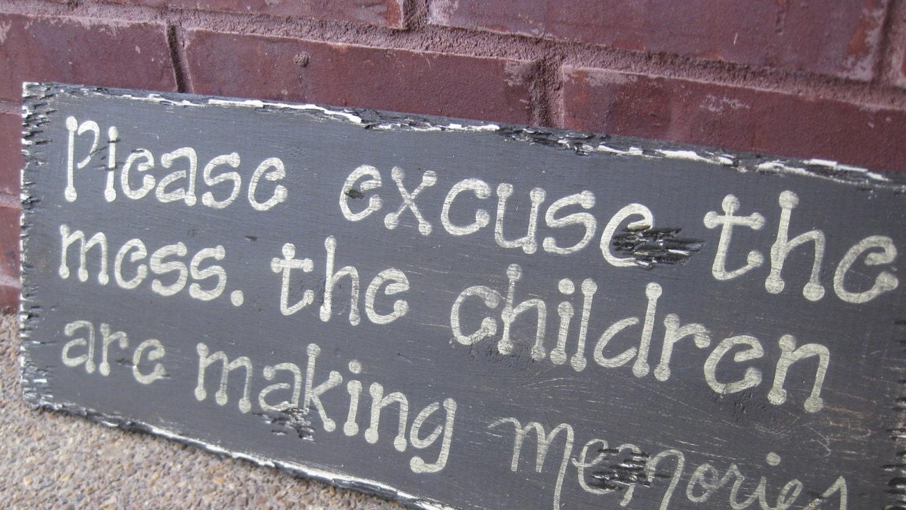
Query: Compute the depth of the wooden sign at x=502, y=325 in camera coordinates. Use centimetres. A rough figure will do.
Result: The camera is 67 centimetres from the wooden sign at x=502, y=325.
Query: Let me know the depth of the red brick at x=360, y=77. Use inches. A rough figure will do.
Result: The camera is 29 inches from the red brick at x=360, y=77.
